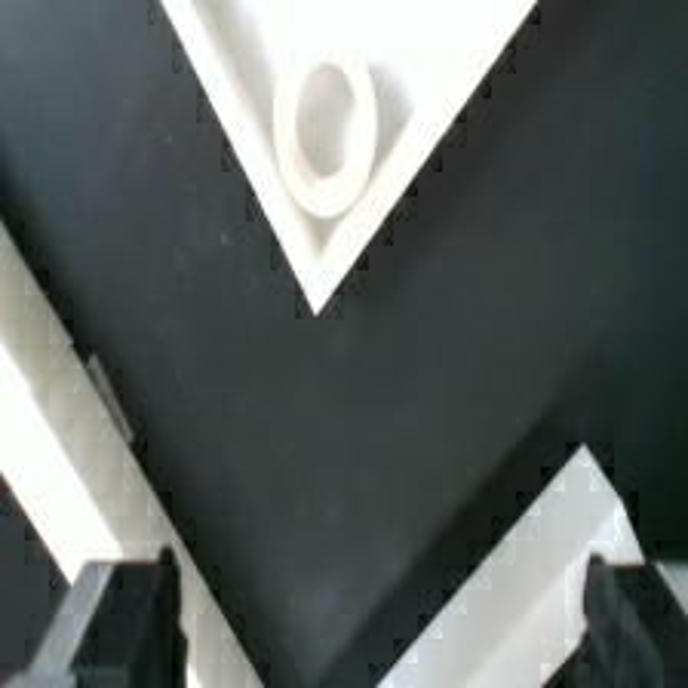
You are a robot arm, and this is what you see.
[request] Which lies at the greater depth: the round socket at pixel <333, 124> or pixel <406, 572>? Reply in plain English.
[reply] Pixel <406, 572> is the farther one.
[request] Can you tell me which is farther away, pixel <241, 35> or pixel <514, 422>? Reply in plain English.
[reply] Pixel <514, 422> is further.
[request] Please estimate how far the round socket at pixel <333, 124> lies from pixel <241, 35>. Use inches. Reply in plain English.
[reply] The distance is about 1.5 inches.
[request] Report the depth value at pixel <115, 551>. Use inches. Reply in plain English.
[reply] About 6.9 inches.
